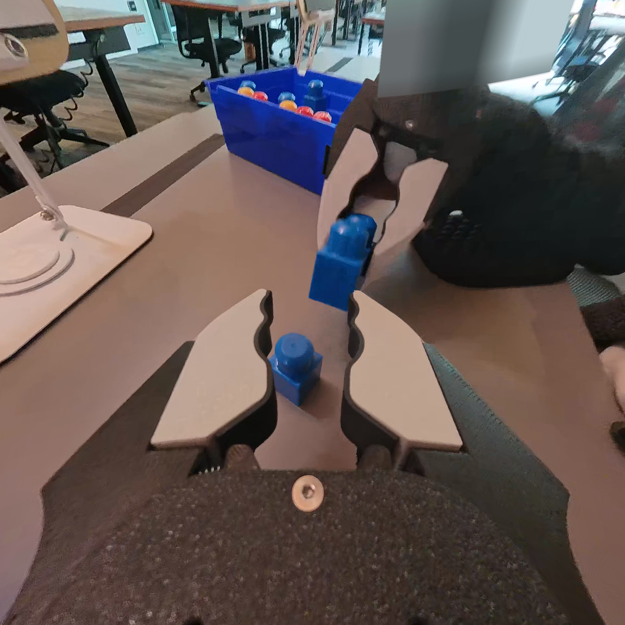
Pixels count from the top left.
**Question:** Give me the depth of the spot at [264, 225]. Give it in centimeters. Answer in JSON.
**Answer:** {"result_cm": 36.1}

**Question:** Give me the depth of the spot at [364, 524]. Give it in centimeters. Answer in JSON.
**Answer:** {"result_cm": 4.5}

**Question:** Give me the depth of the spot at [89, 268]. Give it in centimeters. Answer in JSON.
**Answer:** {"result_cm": 28.9}

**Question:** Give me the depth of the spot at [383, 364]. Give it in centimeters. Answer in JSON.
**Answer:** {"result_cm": 8.4}

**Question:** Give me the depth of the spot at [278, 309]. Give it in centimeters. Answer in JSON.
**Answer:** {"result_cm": 27.1}

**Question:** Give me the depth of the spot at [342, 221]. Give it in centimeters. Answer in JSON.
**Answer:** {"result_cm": 17.5}

